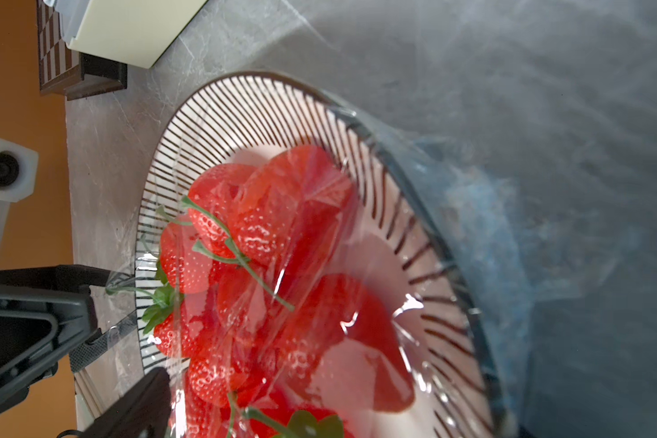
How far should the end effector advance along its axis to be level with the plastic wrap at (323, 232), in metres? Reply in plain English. Depth-wise, along the approach, the plastic wrap at (323, 232) lies in front of the fingers by 0.020 metres.
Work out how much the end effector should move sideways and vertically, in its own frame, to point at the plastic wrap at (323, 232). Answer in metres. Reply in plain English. Aligning the claw with the plastic wrap at (323, 232) in the end effector's frame takes 0.005 metres to the right and 0.040 metres up.
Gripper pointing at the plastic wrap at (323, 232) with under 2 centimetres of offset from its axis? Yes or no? no
